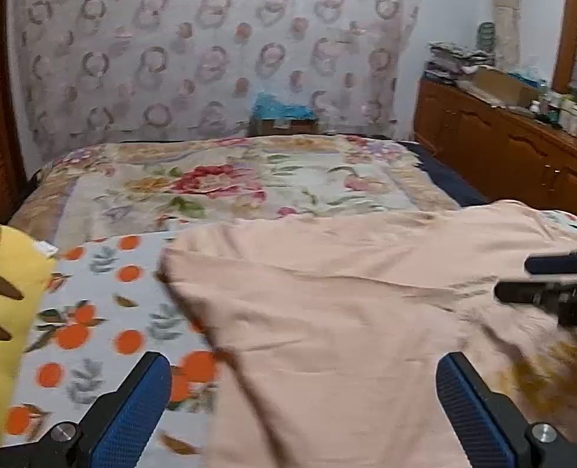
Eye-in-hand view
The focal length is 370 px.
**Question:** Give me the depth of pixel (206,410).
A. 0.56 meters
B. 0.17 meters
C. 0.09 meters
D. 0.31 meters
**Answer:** B.

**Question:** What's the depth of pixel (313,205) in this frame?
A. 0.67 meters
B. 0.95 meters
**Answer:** B.

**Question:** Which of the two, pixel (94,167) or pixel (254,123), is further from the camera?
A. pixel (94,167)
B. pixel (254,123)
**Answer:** B.

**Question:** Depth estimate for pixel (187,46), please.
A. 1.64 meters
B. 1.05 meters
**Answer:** A.

